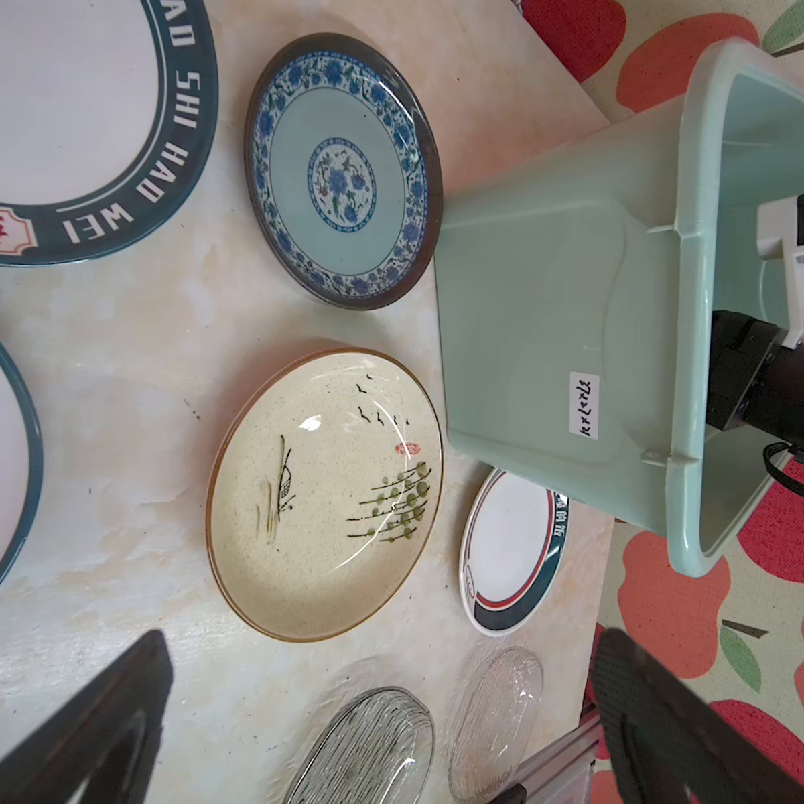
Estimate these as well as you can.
[INFO] move to the lettered-rim plate located at <25, 224> in tool frame: left by 15.4 centimeters, up by 6.1 centimeters and forward by 14.6 centimeters
[INFO] the cream plate located at <329, 464> L/R: left
[INFO] required lateral move for the blue patterned plate located at <342, 155>: left
[INFO] the green plastic bin located at <592, 252> L-R distance from jaws: right by 11.0 centimeters
